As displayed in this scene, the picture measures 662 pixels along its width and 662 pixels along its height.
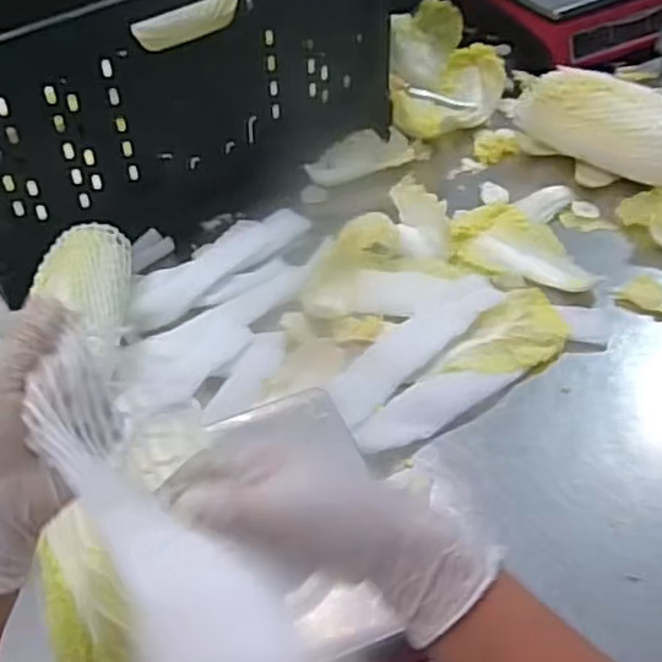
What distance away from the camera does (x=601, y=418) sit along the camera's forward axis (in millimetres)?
724

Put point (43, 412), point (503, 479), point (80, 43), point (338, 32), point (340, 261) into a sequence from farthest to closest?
1. point (338, 32)
2. point (340, 261)
3. point (80, 43)
4. point (503, 479)
5. point (43, 412)

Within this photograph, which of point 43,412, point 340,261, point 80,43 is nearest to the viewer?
point 43,412

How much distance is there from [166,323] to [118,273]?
0.264ft

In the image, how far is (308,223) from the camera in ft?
3.075

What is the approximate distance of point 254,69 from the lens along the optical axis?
2.976 feet

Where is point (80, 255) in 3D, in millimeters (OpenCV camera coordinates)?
(-259, -77, 753)

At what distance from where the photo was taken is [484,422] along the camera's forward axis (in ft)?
2.404

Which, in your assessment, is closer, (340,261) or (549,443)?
(549,443)

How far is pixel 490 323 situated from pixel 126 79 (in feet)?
1.565

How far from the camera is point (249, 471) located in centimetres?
35.4

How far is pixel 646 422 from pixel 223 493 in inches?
20.24

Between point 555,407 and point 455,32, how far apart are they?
84.0 cm

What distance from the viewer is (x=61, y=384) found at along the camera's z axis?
1.048ft

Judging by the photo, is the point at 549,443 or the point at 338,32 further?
the point at 338,32

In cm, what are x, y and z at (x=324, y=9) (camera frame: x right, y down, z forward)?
(-0.9, -38.9, 91.5)

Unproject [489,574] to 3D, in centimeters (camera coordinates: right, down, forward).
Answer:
(7.4, 11.5, 34.8)

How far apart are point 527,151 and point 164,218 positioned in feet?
1.660

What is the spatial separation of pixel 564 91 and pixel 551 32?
184 mm

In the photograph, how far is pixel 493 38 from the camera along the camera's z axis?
129.7 centimetres

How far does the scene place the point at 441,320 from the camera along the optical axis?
0.789 metres

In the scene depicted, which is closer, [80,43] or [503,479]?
[503,479]

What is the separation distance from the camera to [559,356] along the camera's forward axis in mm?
779
